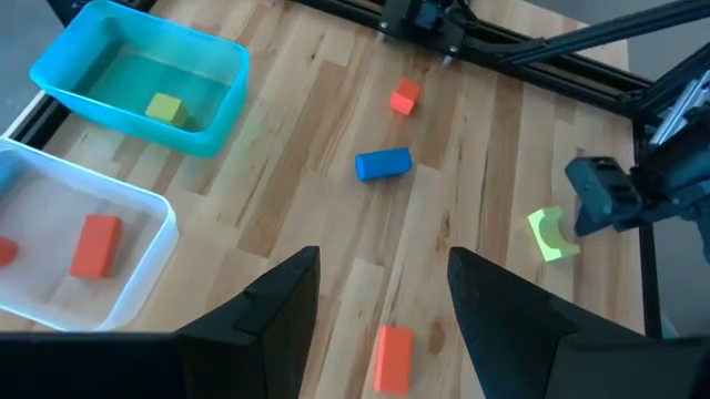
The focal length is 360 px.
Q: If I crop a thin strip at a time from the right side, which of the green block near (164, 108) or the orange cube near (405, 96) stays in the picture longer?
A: the green block
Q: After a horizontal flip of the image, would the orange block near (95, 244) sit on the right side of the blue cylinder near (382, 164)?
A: yes
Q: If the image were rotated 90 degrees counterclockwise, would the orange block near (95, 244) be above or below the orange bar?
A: below
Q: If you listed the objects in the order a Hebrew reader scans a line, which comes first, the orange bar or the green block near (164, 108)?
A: the orange bar
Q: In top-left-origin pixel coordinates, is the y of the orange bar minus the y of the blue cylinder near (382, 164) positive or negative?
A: positive
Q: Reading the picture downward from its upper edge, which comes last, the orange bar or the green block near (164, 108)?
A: the orange bar
